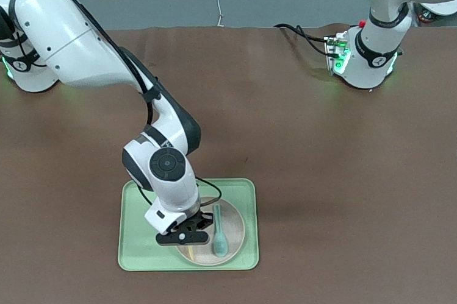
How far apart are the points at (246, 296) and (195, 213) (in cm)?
30.0
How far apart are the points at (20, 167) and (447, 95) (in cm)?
135.0
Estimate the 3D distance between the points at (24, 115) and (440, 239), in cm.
128.9
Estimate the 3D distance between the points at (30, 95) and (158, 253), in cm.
68.7
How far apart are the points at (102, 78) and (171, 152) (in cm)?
18.4
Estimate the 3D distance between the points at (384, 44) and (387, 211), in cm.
46.8
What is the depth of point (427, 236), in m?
1.109
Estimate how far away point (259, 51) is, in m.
1.339
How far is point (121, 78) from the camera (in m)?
0.764
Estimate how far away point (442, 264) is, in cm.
108.1
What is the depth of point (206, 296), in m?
1.062
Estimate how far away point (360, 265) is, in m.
1.083
